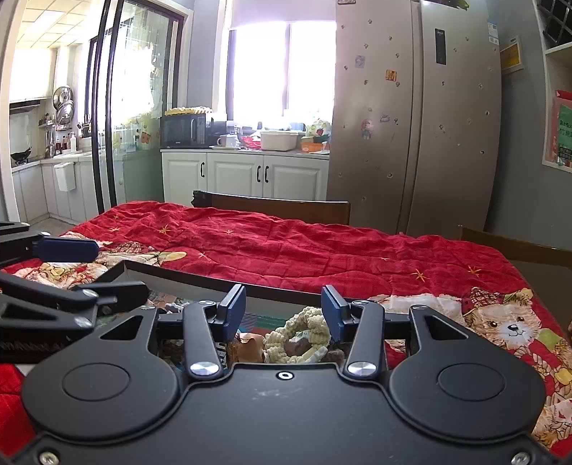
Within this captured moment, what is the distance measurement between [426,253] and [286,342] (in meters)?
0.35

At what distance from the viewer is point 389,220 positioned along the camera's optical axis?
132.4 cm

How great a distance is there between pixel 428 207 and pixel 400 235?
88.0 centimetres

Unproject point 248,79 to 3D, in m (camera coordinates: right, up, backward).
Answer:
(-0.327, 1.333, -2.055)

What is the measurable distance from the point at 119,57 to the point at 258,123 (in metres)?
1.30

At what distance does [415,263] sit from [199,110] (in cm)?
200.1

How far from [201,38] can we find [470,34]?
218.1cm

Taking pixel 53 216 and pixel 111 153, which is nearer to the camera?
pixel 111 153

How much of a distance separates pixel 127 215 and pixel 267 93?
189.1 cm

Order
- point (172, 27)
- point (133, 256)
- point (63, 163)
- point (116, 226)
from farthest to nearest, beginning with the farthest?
point (63, 163), point (172, 27), point (116, 226), point (133, 256)

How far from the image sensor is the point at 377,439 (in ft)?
0.12

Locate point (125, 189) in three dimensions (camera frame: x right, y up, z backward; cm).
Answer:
(-129.2, 33.5, -186.3)

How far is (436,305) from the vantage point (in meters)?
0.30

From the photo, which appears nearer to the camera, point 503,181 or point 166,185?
point 503,181

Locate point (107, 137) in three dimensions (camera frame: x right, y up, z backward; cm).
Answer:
(-124.9, 65.1, -148.6)

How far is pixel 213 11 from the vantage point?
1.77 m

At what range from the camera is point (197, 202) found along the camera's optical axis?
0.77 meters

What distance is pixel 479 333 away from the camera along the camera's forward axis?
25.3 centimetres

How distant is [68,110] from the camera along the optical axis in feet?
8.25

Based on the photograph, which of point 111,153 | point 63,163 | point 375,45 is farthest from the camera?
point 63,163

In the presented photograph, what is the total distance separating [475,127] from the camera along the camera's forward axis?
3.390ft

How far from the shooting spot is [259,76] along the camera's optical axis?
202.6 centimetres

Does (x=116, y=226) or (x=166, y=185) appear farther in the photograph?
(x=166, y=185)
